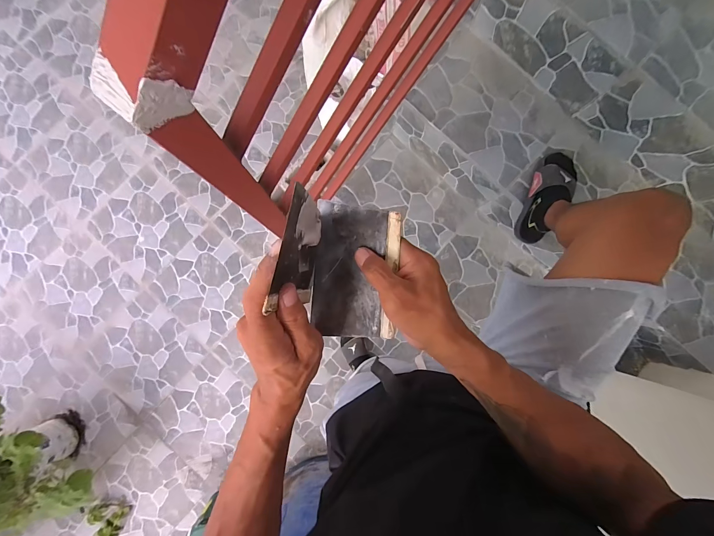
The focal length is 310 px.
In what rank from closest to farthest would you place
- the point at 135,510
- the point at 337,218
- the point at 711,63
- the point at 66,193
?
the point at 337,218
the point at 711,63
the point at 135,510
the point at 66,193

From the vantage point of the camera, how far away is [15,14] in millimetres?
1387

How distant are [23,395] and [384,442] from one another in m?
1.609

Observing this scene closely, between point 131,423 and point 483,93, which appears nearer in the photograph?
point 483,93

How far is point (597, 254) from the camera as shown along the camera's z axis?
412 mm

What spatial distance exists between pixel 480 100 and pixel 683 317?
0.795 metres

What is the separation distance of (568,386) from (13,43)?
234.9cm

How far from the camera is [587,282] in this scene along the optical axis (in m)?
0.382

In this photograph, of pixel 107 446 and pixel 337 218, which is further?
pixel 107 446

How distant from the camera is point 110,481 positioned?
1.179m

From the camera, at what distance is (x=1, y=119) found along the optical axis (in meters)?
1.334

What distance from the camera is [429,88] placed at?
0.851 metres

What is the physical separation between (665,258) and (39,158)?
2055mm

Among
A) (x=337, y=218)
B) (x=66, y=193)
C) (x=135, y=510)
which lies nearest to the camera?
(x=337, y=218)

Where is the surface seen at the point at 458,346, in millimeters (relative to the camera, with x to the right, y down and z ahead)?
(89, 69, 266)

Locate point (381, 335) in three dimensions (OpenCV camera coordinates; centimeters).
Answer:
(2.4, 6.5, 29.6)

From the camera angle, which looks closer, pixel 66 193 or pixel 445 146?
pixel 445 146

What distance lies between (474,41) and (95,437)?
191.9 centimetres

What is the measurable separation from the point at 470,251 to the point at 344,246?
0.799 meters

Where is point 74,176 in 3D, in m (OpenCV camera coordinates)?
(-1.220, -0.395, 1.317)

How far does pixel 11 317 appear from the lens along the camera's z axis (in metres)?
1.243

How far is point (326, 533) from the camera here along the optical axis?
0.835 ft

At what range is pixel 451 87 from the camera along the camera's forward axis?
0.855m
